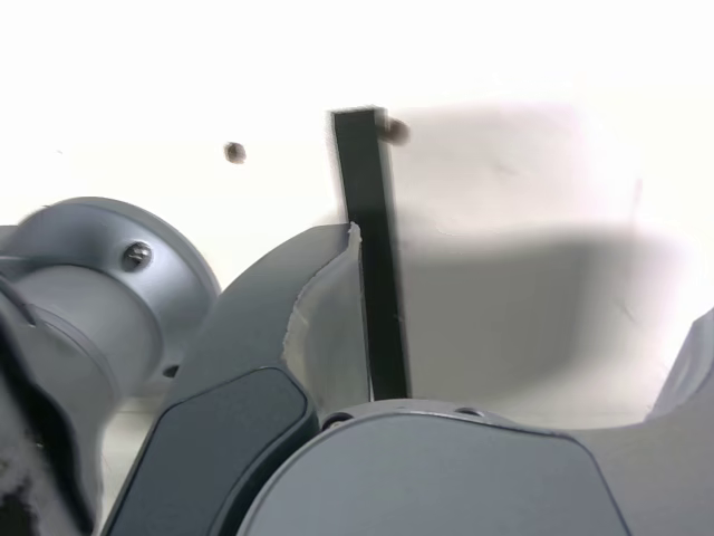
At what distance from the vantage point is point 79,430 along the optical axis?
0.504ft

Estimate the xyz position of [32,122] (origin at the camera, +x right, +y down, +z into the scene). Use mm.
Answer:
(-132, -60, 177)

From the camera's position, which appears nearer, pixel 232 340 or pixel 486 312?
pixel 232 340

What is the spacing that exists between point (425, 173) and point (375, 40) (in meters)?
0.050

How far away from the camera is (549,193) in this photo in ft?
0.547

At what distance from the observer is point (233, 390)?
0.234ft

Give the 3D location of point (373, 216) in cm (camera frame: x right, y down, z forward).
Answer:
(0.8, -2.1, 17.9)

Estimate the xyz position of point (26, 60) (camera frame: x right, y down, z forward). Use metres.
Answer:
(-0.126, -0.080, 0.166)

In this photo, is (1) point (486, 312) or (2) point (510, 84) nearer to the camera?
(2) point (510, 84)

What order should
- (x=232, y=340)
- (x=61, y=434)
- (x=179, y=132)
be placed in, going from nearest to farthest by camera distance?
1. (x=232, y=340)
2. (x=61, y=434)
3. (x=179, y=132)

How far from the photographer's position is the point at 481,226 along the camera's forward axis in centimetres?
17.6

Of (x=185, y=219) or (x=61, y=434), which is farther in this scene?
(x=185, y=219)

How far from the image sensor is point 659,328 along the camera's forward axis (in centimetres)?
18.7

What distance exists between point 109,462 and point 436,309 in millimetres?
230

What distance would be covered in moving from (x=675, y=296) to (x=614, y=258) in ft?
0.107

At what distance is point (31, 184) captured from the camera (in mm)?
190

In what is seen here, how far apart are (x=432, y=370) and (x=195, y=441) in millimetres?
161

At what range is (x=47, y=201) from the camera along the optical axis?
19.3cm

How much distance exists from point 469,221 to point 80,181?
6.53 inches

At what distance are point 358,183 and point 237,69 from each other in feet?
0.201

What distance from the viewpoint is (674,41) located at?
0.140 m

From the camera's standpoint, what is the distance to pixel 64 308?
0.533 ft

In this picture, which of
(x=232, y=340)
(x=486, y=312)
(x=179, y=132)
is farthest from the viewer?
(x=486, y=312)
